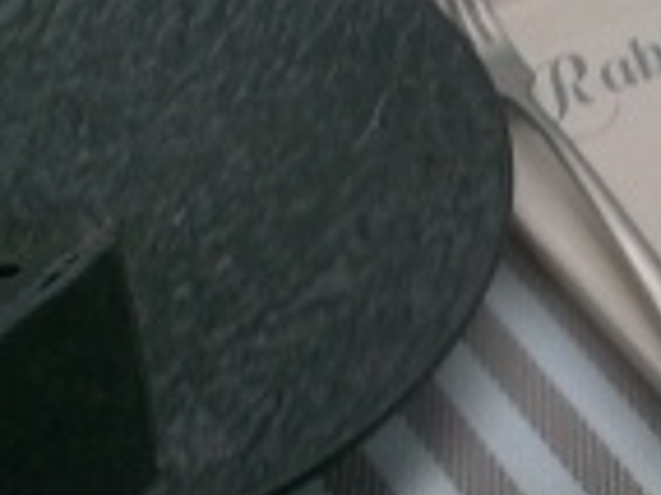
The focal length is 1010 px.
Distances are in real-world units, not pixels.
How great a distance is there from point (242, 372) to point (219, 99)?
0.292 feet

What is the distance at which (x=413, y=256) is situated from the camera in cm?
22.5

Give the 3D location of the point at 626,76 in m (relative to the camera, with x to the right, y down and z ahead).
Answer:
(0.086, -0.051, 0.291)

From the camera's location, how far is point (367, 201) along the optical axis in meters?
0.24

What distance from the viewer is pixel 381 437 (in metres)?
0.22

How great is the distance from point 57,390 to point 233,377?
0.13 m

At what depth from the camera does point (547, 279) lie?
0.24 meters

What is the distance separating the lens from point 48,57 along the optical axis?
28.6 cm

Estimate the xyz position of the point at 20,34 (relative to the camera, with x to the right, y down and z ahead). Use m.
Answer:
(-0.075, -0.053, 0.291)

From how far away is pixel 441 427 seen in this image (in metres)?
0.22

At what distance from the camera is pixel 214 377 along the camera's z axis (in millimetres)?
211

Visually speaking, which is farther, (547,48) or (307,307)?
(547,48)

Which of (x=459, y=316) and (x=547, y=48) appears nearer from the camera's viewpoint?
(x=459, y=316)

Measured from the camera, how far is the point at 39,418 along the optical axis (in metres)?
0.08

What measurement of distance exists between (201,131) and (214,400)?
8.4 cm

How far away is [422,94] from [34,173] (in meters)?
0.09

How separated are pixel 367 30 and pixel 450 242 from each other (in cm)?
7.9

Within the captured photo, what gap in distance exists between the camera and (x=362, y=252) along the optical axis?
23.0cm

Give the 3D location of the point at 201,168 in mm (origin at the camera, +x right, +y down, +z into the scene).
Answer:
(-29, -18, 257)

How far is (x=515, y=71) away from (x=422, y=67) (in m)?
0.04
